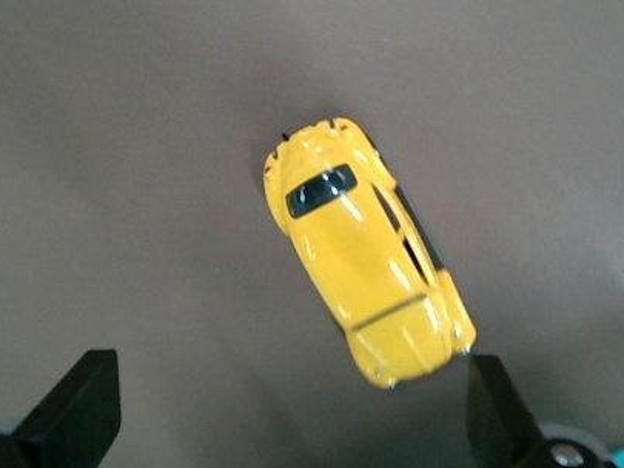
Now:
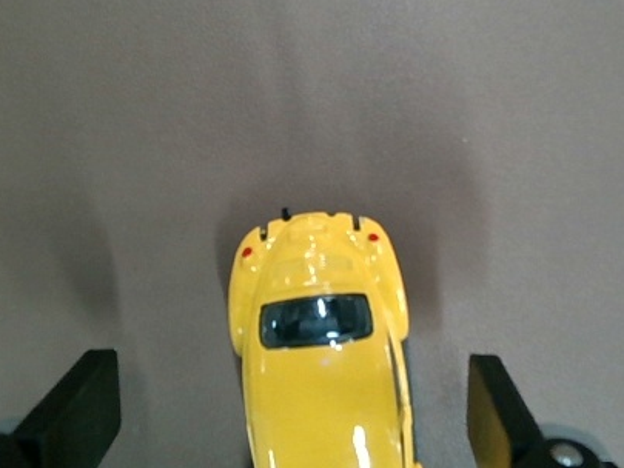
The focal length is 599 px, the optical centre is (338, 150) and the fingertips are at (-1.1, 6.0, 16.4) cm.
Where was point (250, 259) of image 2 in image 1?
[271, 172]
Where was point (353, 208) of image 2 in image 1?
[328, 115]
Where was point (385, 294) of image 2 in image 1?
[362, 158]
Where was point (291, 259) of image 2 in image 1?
[295, 160]
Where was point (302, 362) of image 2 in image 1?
[322, 217]
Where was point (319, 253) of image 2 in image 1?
[311, 149]
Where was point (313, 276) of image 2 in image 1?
[310, 164]
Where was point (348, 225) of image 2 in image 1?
[326, 127]
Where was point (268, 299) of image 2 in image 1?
[287, 191]
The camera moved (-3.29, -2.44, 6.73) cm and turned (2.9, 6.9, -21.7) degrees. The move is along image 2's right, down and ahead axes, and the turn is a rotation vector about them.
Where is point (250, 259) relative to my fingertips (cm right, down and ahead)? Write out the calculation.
In image 1: (271, 172)
Lens distortion: small
Corrected for the turn = (271, 172) rotated by (-2.9, -6.9, 21.7) degrees = (189, 162)
Disparity in y = 162 - 259 = -97 px
Pixels from centre = 162 - 150 = 12 px
Depth = (focal length * move down - pixels from centre * move ahead) / disparity = (599 * (-2.44) - 12 * 6.73) / (-97) = (-1461.56 - 80.76) / (-97) = -1542.32 / (-97) = 15.9 cm
Right of the camera = (x - centre x) * depth / focal length = (250 - 338) * 15.9 / 599 = -2.3 cm
Down from the camera = (y - centre y) * depth / focal length = (259 - 150) * 15.9 / 599 = 2.9 cm
From the fingertips = (right, down, depth) - fingertips = (-2.3, 2.9, 15.9) - (-1.1, 6.0, 16.4) = (-1.2, -3.1, -0.5) cm
Would the fingertips close on that exact spot? no
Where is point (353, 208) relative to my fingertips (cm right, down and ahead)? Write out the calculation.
In image 1: (328, 115)
Lens distortion: small
Corrected for the turn = (328, 115) rotated by (-2.9, -6.9, 21.7) degrees = (265, 130)
Disparity in x = 265 - 353 = -88 px
Pixels from centre = 265 - 338 = -73 px
Depth = (focal length * move right - pixels from centre * move ahead) / disparity = (599 * (-3.29) - (-73) * 6.73) / (-88) = (-1970.71 - (-491.29)) / (-88) = -1479.42 / (-88) = 16.8 cm
Right of the camera = (x - centre x) * depth / focal length = (353 - 338) * 16.8 / 599 = 0.4 cm
Down from the camera = (y - centre y) * depth / focal length = (208 - 150) * 16.8 / 599 = 1.6 cm
From the fingertips = (right, down, depth) - fingertips = (0.4, 1.6, 16.8) - (-1.1, 6.0, 16.4) = (1.5, -4.4, 0.4) cm
Would the fingertips close on that exact spot? no
